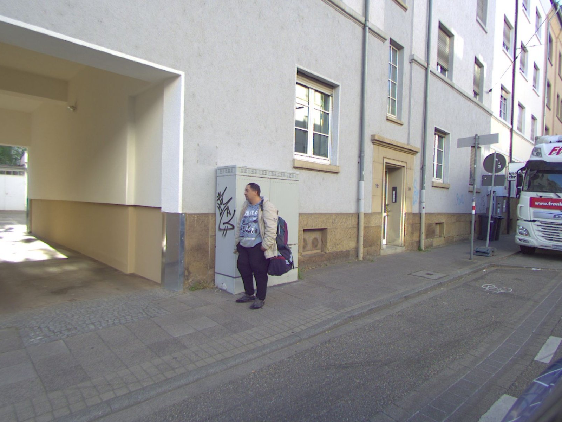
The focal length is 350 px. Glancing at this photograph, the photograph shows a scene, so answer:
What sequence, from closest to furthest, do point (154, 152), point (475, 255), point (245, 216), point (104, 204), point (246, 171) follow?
point (245, 216)
point (246, 171)
point (154, 152)
point (104, 204)
point (475, 255)

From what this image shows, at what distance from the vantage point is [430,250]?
10.3m

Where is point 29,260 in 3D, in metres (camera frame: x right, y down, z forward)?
(-5.08, 0.96, 6.83)

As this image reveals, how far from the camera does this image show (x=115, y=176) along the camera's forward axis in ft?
21.2

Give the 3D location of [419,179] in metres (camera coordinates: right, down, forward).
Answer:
(4.24, -0.94, 10.89)

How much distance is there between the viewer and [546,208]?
10.8 m

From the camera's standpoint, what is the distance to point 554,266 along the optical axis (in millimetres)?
9146

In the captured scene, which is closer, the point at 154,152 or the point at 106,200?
the point at 154,152

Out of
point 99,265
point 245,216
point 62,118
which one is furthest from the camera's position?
point 62,118

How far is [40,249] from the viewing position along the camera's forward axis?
8.25 m

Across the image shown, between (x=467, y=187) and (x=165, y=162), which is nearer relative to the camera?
(x=165, y=162)

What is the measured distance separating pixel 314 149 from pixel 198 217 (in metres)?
3.51

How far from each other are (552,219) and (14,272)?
44.3 ft

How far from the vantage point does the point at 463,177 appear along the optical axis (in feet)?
44.4

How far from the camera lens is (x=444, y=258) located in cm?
909

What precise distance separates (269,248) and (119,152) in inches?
146

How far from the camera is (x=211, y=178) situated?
542 cm

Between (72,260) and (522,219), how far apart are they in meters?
12.6

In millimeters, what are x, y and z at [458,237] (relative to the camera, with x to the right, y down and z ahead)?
(6716, 962, 13530)

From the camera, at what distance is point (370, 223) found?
881 cm

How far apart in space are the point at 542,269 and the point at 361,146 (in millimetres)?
5140

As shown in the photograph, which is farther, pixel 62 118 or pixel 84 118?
pixel 62 118

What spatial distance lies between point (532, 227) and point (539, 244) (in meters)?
0.51
